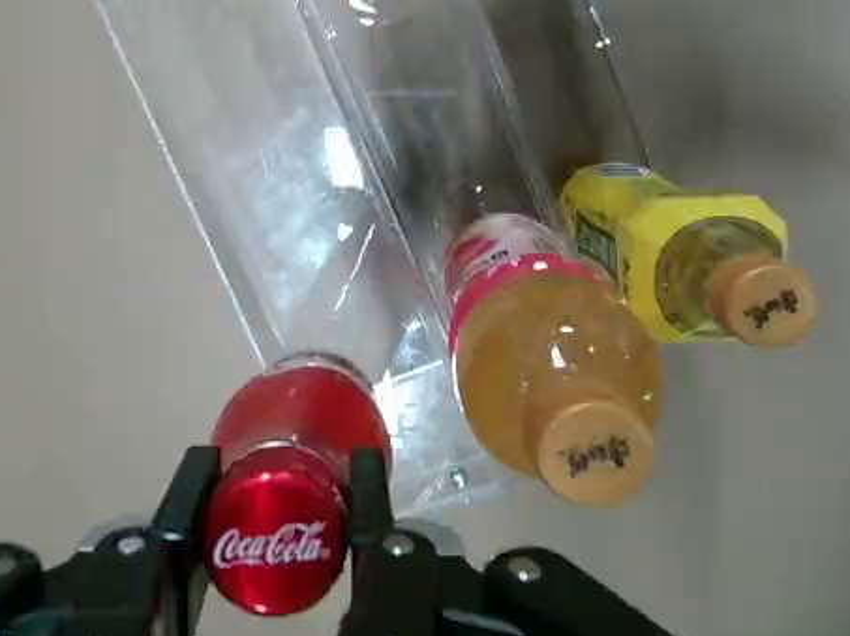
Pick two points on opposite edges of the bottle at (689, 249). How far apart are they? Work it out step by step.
Real size ≈ 6.1 cm
Edges: (665, 341), (704, 194)
Apparent size = sqrt((704 - 665)^2 + (341 - 194)^2) = 152 px
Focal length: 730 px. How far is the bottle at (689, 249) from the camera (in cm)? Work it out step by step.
Depth = focal length * real size / apparent size = 730 * 6.1 / 152 = 29.3 cm
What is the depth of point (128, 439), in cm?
53.4
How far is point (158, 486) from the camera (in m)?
0.54
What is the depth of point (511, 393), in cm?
21.4
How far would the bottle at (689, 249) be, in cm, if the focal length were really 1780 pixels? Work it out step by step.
Depth = focal length * real size / apparent size = 1780 * 6.1 / 152 = 71.4 cm
